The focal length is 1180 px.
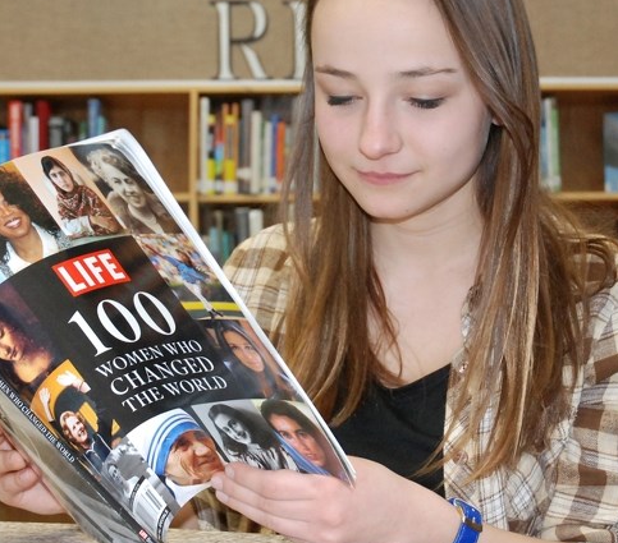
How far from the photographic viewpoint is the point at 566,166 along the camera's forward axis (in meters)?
4.36

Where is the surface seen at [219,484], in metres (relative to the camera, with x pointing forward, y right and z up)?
(0.86, -0.07, -0.15)

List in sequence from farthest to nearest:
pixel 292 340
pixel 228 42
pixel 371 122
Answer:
1. pixel 228 42
2. pixel 292 340
3. pixel 371 122

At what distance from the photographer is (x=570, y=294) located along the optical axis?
137 centimetres

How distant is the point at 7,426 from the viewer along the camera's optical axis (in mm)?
876

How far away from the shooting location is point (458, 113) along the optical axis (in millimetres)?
1275

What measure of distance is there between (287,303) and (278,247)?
12 cm

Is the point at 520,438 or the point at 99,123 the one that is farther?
the point at 99,123

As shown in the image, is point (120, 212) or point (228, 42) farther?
point (228, 42)

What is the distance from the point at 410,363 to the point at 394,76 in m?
0.39

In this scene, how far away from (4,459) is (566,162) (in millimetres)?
3553

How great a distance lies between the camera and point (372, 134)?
1226 mm

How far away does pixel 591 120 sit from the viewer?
4342 mm

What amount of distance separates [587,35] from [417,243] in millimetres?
2778

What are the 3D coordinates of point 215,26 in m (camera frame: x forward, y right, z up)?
(4.03, -0.32, 0.84)

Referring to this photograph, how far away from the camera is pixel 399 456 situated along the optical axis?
4.50 feet

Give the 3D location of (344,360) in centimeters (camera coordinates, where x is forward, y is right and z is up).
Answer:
(144, 4, -11)

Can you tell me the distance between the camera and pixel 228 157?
4012 mm

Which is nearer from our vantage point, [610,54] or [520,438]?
[520,438]

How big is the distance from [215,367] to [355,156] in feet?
1.70

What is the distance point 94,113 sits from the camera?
411 cm

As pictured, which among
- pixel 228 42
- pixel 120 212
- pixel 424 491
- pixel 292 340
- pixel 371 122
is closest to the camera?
pixel 120 212

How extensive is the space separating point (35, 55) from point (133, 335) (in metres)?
3.41
